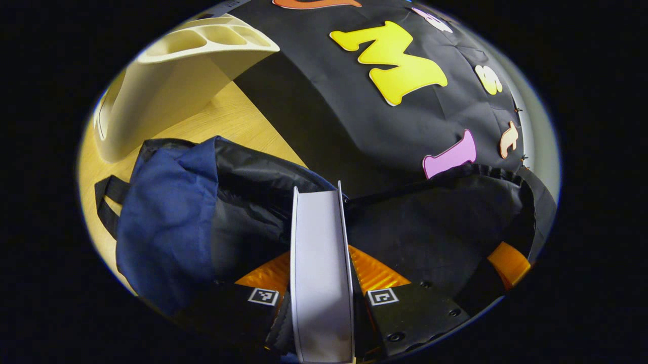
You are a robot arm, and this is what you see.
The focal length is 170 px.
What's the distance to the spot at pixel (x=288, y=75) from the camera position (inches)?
The spot at pixel (x=288, y=75) sits about 13.2 inches away.
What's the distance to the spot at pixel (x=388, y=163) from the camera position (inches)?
The spot at pixel (x=388, y=163) sits about 19.0 inches away.
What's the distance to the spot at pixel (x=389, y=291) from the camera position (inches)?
The spot at pixel (x=389, y=291) sits about 2.4 inches away.
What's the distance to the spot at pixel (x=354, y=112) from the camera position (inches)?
The spot at pixel (x=354, y=112) sits about 15.9 inches away.
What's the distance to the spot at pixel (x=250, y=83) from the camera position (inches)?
The spot at pixel (x=250, y=83) sits about 13.5 inches away.
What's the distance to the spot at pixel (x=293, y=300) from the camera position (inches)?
The spot at pixel (x=293, y=300) sits about 2.9 inches away.
